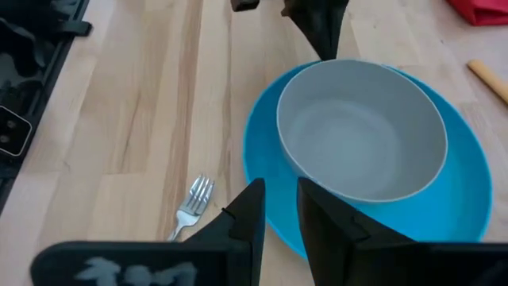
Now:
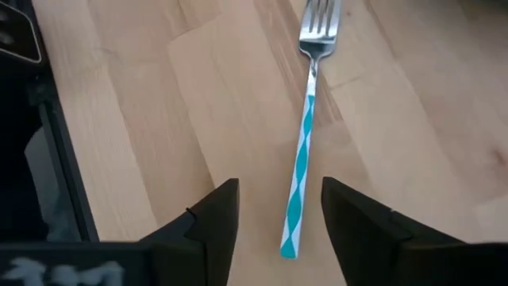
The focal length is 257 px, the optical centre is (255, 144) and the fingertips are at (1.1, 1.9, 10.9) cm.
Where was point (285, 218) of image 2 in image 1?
out of view
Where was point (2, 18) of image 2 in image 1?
[11, 126]
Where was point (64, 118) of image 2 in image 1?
[10, 191]
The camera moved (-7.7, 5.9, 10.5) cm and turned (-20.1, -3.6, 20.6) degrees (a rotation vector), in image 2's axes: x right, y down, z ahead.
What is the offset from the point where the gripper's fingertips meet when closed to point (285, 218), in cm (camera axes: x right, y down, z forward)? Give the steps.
Same point in image 1: out of view, so can't triangulate
Depth by eye: about 14.9 cm
Right of the camera = (x - centre x) * depth / focal length = (285 - 255) * 14.9 / 257 = 1.7 cm
Down from the camera = (y - centre y) * depth / focal length = (218 - 144) * 14.9 / 257 = 4.3 cm
From the fingertips = (right, down, depth) - fingertips = (1.7, 4.3, 14.9) - (1.1, 1.9, 10.9) = (0.6, 2.4, 4.0) cm
Between the fingers? no
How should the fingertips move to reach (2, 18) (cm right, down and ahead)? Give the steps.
Same point in image 1: (11, 126)
Lens distortion: small
Corrected for the turn = (11, 126) rotated by (20.1, 3.6, -20.6) degrees = (27, 121)
Parallax in y = 121 - 18 = 103 px
Pixels from centre = 121 - 144 = -23 px
Depth = (focal length * move down - pixels from centre * move ahead) / parallax = (257 * 5.9 - (-23) * 10.5) / 103 = (1516.3 - (-241.5)) / 103 = 1757.8 / 103 = 17.1 cm
Right of the camera: about -17.0 cm
Down from the camera: about -8.4 cm
From the fingertips = (right, down, depth) - fingertips = (-17.0, -8.4, 17.1) - (1.1, 1.9, 10.9) = (-18.1, -10.3, 6.2) cm
Between the fingers? no
